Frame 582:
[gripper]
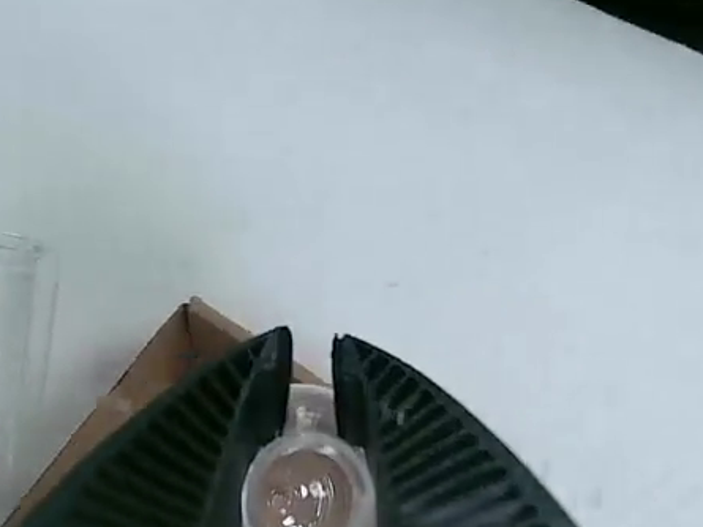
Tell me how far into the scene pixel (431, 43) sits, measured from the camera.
15.0 inches.
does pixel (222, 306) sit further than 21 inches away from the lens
No
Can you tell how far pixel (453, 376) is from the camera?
I'd estimate 11.5 inches.
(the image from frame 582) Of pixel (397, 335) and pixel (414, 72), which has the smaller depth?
The closer one is pixel (397, 335).
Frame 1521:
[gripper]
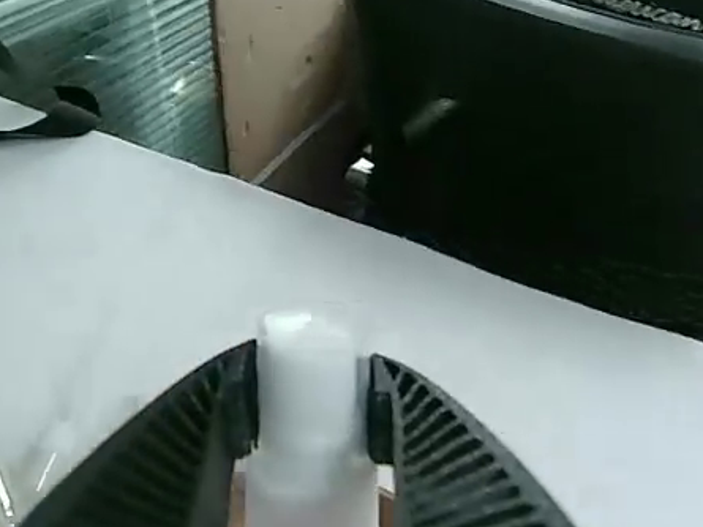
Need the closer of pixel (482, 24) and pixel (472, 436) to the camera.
Pixel (472, 436) is closer.
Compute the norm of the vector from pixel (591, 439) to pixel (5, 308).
I'd say 16.9 inches.
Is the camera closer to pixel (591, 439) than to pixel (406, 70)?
Yes
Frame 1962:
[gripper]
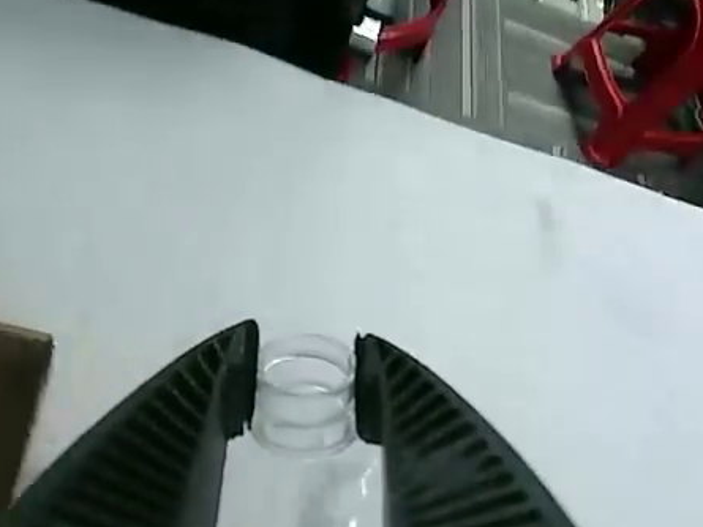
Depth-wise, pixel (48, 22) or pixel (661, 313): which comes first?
Pixel (48, 22) is closest.
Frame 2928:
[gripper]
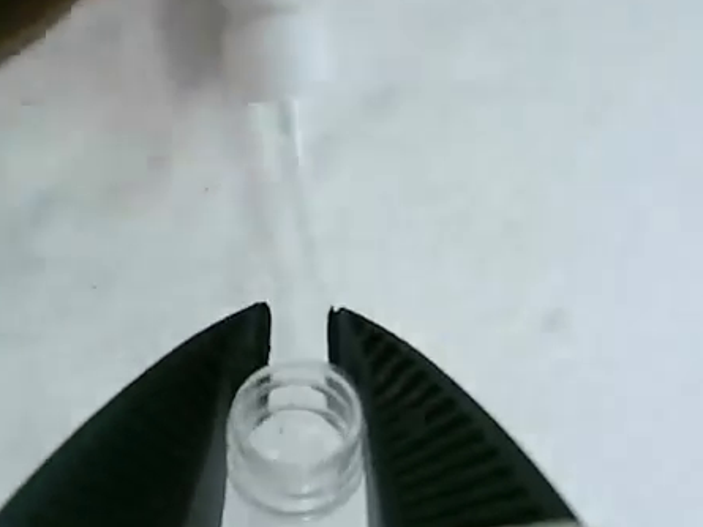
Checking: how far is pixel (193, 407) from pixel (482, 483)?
1.8 inches or so.
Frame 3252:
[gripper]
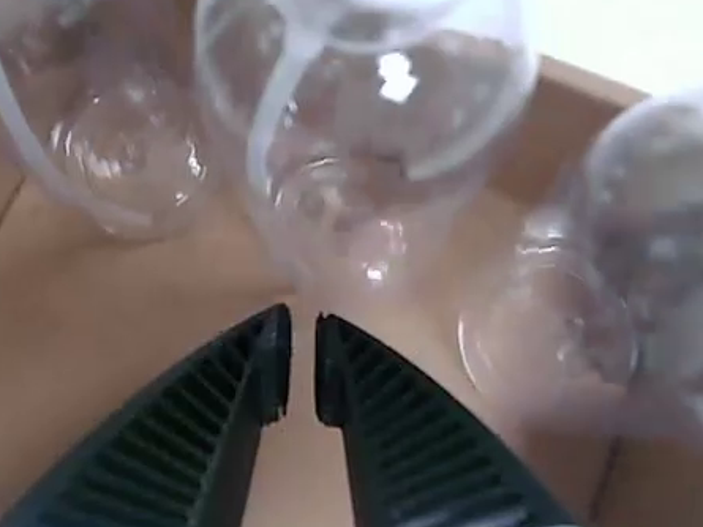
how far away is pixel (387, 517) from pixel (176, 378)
Somewhere around 1.7 inches.
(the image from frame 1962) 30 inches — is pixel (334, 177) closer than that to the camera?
Yes
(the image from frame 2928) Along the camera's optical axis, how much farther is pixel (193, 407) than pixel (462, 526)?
Pixel (193, 407) sits 0.9 inches further back.
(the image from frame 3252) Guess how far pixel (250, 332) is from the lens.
Approximately 5.1 inches.
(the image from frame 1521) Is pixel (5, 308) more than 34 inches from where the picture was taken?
No
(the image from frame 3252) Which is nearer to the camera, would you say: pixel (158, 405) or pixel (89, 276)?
Pixel (158, 405) sits closer.
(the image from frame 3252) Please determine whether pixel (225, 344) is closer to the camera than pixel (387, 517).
No
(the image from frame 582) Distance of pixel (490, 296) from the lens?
It's 12.3 inches away.
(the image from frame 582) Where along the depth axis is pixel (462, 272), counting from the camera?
It's 12.5 inches away.
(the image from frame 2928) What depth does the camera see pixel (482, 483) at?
It's about 3.7 inches away.
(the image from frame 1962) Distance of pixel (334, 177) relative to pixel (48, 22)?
~8.3 inches
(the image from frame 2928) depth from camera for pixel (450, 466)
It's about 3.9 inches away.
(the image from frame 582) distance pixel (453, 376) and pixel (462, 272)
approx 1.9 inches
